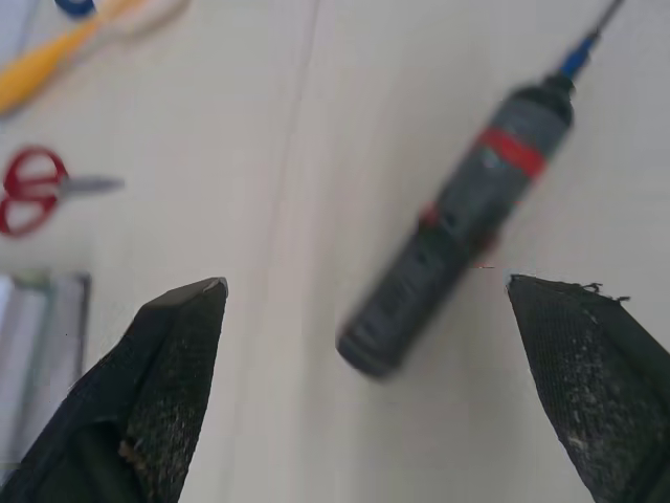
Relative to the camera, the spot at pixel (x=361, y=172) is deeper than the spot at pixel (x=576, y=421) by 0.167 meters.
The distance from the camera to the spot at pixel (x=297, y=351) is 0.237 meters.
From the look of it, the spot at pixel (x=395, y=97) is 0.239 meters from the camera.
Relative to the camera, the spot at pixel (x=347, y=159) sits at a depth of 0.247 meters.
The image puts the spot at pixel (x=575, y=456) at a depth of 0.074 meters.
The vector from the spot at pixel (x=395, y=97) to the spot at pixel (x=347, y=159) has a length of 0.045 meters.
